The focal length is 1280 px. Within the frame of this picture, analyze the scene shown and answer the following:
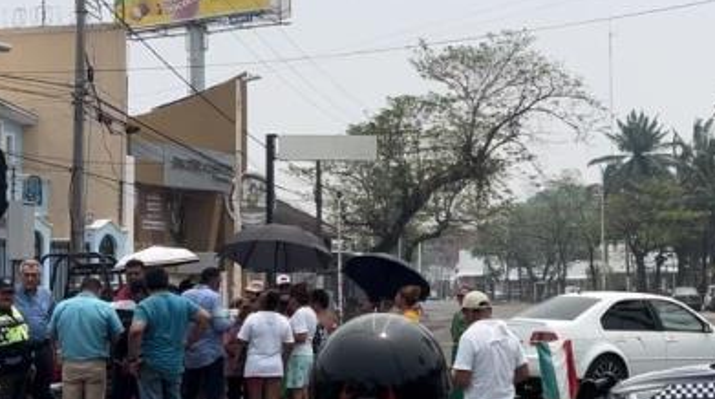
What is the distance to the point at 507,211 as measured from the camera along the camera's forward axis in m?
51.8

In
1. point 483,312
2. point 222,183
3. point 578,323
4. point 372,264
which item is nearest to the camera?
point 372,264

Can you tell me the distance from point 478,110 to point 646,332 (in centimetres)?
3010

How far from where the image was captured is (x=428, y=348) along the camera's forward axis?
2501mm

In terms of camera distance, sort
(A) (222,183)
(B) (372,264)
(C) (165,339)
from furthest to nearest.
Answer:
(A) (222,183) → (C) (165,339) → (B) (372,264)

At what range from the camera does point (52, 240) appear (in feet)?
126

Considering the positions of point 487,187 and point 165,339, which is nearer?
point 165,339

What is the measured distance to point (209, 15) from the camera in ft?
171

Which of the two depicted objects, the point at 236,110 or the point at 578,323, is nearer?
the point at 578,323

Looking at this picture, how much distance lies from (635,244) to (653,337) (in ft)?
197

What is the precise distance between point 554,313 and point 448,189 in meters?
32.0

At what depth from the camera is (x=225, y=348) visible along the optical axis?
13.6 m

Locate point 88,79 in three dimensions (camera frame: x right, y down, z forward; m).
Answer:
(-6.07, -2.71, 29.14)

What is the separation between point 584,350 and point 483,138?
3040 centimetres

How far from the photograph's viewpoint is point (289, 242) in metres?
17.3

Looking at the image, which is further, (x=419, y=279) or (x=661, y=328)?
(x=661, y=328)

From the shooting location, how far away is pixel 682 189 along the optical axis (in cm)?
7365

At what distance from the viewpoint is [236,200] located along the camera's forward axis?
157ft

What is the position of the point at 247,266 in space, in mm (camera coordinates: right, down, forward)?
(-1628, 993, 19055)

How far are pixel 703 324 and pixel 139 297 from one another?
26.1 feet

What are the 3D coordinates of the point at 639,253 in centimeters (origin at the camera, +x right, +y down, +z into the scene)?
(1699, 325, 7639)

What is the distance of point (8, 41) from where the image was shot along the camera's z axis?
140 ft

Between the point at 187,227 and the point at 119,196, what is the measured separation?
6.47 m
